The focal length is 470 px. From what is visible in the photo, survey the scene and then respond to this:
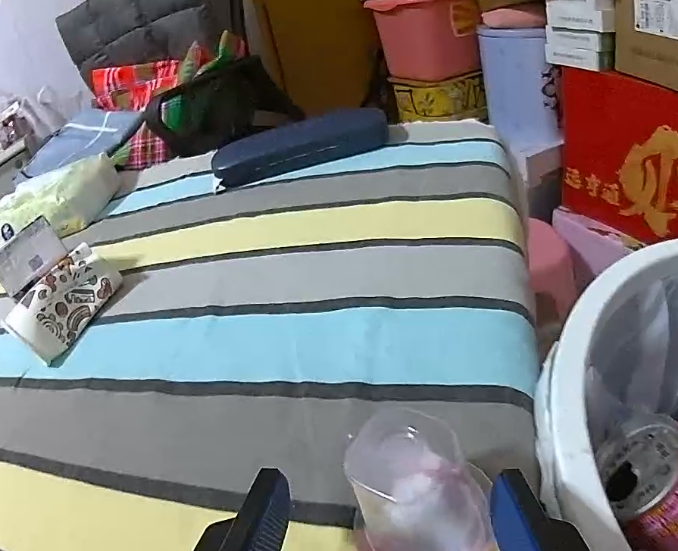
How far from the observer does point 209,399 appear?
0.186m

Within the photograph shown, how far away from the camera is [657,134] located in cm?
62.3

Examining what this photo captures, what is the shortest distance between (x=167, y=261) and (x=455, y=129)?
25.0 centimetres

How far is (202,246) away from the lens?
30.2 cm

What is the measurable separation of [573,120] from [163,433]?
862 millimetres

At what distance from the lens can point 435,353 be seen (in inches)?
6.94

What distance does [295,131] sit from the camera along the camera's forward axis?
0.379 metres

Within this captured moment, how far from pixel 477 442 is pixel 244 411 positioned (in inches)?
3.55

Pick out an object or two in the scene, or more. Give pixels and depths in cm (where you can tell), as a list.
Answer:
- clear plastic cup (416,499)
- white bin (556,469): 12.0 cm

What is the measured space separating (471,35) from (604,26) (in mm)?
334

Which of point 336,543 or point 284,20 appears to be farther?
point 284,20

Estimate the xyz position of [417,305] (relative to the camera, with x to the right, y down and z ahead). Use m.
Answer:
(0.034, 0.013, 0.203)

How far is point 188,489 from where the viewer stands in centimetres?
15.0

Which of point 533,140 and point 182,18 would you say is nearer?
point 182,18

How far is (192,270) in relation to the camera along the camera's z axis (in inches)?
11.00

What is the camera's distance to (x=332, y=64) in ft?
3.341

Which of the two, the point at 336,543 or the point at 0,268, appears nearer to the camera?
the point at 336,543

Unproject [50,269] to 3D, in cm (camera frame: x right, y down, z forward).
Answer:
(-19.2, -1.3, 26.9)
